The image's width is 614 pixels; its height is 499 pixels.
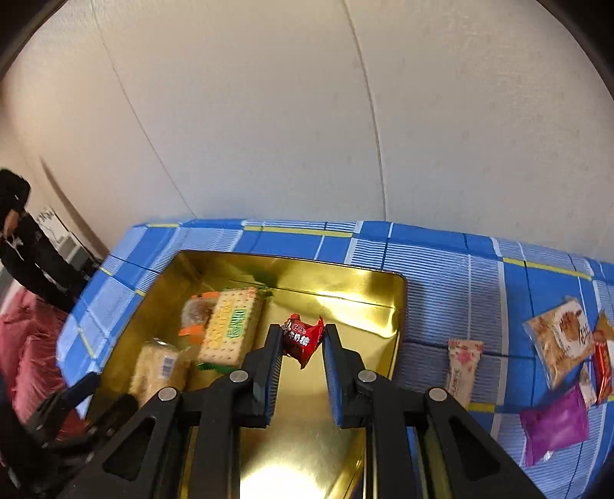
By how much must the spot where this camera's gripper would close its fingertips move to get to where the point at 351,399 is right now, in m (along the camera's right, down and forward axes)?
(0.015, 0.009, -0.059)

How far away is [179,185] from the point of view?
416mm

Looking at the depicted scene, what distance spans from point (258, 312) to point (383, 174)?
21.7cm

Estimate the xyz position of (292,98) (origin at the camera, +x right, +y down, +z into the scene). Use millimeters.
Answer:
(-12, -197, 223)

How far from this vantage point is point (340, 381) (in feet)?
0.25

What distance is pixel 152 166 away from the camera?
39.3 centimetres

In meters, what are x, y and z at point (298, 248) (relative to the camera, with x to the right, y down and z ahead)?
(-0.005, -0.023, 0.282)

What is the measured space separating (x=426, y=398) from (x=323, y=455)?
0.12m

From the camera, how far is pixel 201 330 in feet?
0.73

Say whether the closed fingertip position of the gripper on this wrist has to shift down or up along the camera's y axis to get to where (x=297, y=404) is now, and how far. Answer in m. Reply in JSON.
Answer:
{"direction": "down", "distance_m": 0.075}

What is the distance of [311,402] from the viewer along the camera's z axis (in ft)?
0.55

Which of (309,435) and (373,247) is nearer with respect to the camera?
(309,435)

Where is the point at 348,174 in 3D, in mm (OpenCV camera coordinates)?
(59, -120, 283)

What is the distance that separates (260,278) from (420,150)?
23.4 cm

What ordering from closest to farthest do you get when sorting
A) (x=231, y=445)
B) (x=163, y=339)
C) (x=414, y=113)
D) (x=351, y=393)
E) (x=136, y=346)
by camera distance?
(x=231, y=445) → (x=351, y=393) → (x=414, y=113) → (x=136, y=346) → (x=163, y=339)

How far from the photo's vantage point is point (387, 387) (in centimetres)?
7.0

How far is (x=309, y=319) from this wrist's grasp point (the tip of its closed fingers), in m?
0.09

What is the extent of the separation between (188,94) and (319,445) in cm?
43.9

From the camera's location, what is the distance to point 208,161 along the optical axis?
342 mm

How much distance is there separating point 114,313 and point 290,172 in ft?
1.27

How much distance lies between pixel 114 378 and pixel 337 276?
0.28 m

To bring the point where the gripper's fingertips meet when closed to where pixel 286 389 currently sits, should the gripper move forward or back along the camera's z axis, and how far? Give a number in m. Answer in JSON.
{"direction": "forward", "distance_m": 0.052}

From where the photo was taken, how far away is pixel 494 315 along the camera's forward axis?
158mm

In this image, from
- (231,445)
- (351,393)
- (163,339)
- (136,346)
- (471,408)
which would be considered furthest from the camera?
(163,339)

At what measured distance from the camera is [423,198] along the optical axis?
0.864ft

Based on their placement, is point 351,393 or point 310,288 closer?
point 351,393

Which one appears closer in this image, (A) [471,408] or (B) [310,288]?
(A) [471,408]
